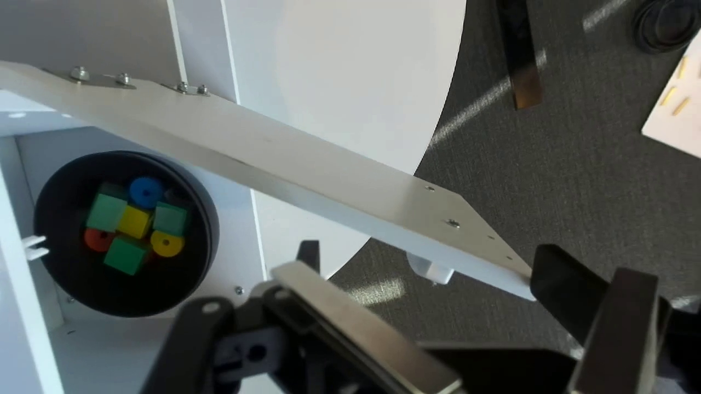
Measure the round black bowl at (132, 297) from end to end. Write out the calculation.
Actual span ≈ 17.2 cm
Edge pixels: (126, 150), (126, 317)
Span in the image = 317 - 150 = 167 px
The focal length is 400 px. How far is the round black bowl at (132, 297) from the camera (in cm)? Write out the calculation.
Depth = focal length * actual span / span in the image = 400 * 17.2 / 167 = 41.2 cm
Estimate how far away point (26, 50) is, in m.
0.335
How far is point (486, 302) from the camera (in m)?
1.330
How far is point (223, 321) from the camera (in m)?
0.097
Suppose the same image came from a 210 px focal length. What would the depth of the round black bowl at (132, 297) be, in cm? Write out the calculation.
Depth = focal length * actual span / span in the image = 210 * 17.2 / 167 = 21.6 cm
